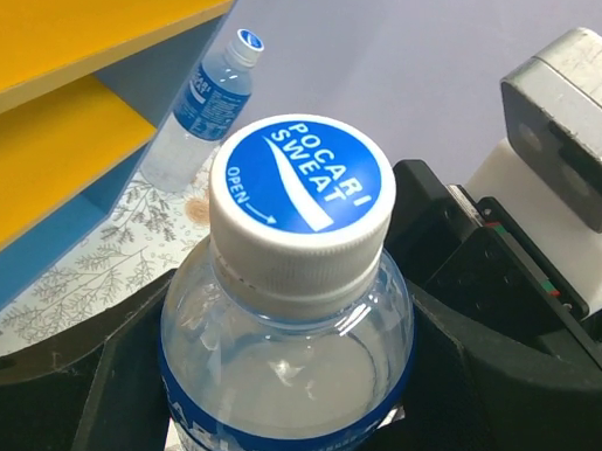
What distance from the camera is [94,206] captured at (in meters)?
0.460

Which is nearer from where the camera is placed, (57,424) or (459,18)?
(57,424)

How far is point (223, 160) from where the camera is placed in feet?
0.259

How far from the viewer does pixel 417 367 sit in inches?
4.29

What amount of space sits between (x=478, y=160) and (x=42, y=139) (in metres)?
0.437

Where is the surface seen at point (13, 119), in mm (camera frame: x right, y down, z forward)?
(-196, -72, 304)

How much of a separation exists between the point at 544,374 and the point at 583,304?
0.269 feet

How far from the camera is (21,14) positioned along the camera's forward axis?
179 mm

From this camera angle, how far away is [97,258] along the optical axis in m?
0.444

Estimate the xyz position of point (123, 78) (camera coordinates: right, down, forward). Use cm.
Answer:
(-14.5, -11.9, 36.8)

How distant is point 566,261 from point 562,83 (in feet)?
0.183

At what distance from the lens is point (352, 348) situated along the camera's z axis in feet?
0.309

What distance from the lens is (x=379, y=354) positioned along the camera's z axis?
9.8 cm

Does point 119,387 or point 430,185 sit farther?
point 430,185

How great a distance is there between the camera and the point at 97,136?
0.342 meters

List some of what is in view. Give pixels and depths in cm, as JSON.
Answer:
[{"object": "plastic bottle", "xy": [301, 193], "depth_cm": 7.5}]

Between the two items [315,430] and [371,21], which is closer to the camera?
[315,430]

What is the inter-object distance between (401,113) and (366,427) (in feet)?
1.622
